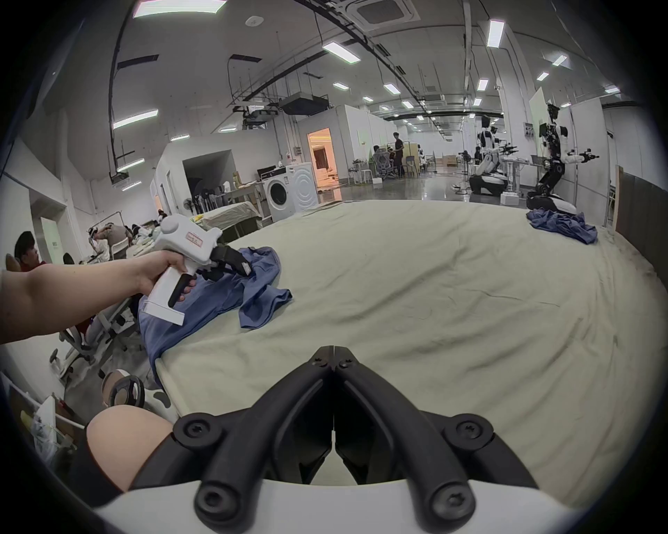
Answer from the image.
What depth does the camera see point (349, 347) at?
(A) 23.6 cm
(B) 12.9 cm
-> A
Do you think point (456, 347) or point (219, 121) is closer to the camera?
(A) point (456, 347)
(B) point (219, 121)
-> A
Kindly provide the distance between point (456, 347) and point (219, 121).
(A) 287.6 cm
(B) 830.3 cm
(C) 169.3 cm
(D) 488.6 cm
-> B
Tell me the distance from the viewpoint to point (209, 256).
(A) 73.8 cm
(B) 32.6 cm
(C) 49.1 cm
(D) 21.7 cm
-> B
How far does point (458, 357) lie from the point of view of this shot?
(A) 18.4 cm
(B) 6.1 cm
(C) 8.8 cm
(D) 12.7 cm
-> A
